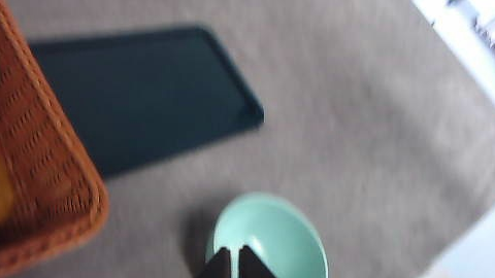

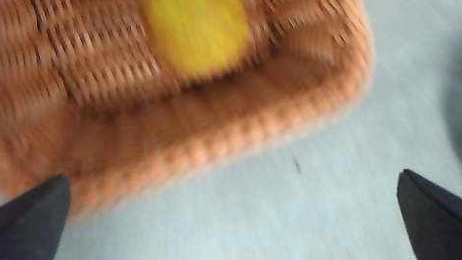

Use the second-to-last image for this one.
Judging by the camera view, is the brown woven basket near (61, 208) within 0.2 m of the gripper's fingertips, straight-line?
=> no
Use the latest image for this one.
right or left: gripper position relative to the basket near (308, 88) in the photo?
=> left
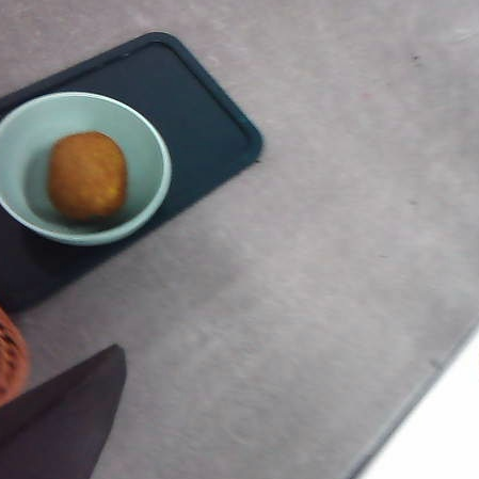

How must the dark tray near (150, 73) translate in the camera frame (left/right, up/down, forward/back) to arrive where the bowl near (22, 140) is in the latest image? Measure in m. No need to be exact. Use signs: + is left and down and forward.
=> [+0.07, +0.08, -0.10]
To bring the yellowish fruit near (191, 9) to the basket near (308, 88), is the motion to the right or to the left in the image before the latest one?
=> right
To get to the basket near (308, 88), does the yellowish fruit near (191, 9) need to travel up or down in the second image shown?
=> down
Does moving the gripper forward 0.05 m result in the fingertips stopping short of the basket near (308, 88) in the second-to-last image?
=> yes
